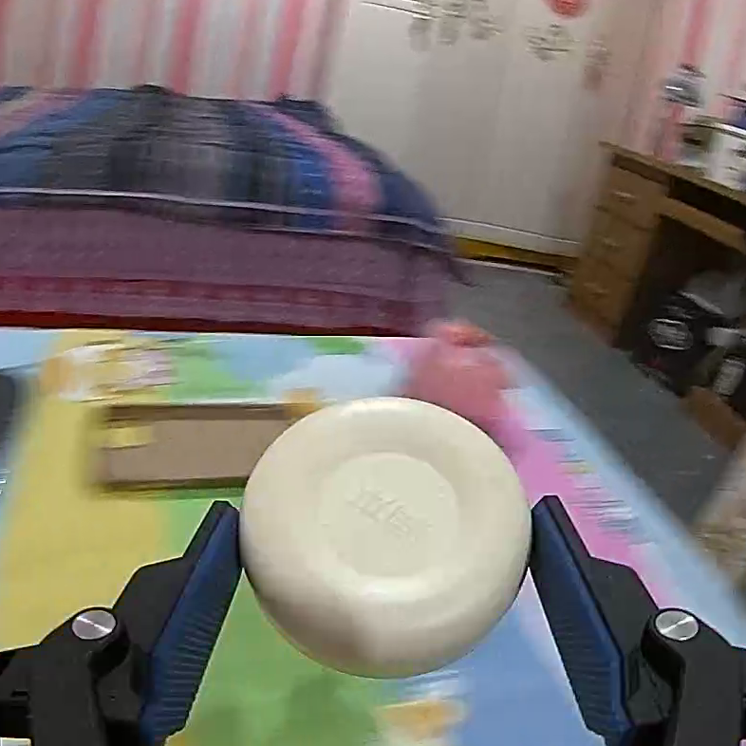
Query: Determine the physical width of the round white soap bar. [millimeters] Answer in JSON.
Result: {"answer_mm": 55}
